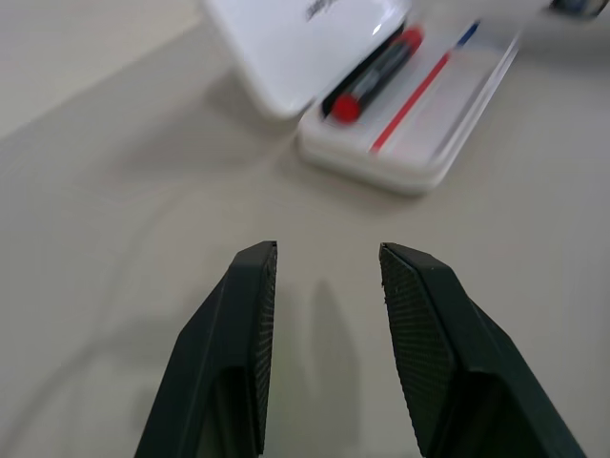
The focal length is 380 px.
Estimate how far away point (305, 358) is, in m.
0.139
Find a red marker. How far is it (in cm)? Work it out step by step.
Pixel: (360, 93)
Edges: (369, 66), (387, 82)
Size in the image = √((387 − 369)² + (82 − 66)²) = 24 px
Actual size ≈ 1.5 cm
Depth = focal length × actual size ÷ size in the image = 380 × 1.5 ÷ 24 = 23.8 cm
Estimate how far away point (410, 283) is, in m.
0.078
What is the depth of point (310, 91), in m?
0.234
